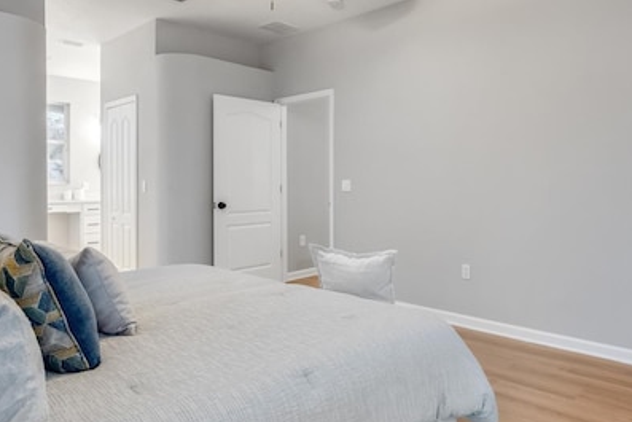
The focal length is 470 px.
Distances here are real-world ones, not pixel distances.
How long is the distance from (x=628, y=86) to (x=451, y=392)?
2.35 meters

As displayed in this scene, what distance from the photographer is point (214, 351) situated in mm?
1594

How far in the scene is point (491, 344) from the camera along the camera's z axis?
3.38 m

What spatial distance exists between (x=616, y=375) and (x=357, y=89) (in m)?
3.15

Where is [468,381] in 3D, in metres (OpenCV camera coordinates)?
(0.61, 0.67, 1.87)

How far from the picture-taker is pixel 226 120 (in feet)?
16.6

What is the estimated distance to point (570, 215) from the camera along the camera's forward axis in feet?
10.3

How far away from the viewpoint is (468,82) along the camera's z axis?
143 inches

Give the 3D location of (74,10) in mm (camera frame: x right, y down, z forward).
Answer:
(-2227, -1884, 4575)

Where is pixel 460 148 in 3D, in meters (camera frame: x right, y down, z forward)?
(1.19, -0.51, 3.73)

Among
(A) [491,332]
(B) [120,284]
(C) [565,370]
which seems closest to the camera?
(B) [120,284]

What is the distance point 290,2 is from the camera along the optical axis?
4230mm

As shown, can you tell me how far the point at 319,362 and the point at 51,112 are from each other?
7430 millimetres

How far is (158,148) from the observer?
16.1 ft

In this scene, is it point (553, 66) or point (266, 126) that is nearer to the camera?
point (553, 66)

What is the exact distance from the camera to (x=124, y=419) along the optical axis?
1189 mm

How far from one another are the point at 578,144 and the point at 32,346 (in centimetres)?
317

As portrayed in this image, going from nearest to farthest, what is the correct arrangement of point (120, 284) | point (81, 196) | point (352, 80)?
1. point (120, 284)
2. point (352, 80)
3. point (81, 196)

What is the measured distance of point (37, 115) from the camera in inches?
155

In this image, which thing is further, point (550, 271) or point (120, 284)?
point (550, 271)

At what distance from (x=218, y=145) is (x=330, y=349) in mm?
3792

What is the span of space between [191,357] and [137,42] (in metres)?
4.46

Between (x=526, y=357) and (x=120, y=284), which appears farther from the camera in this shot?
(x=526, y=357)
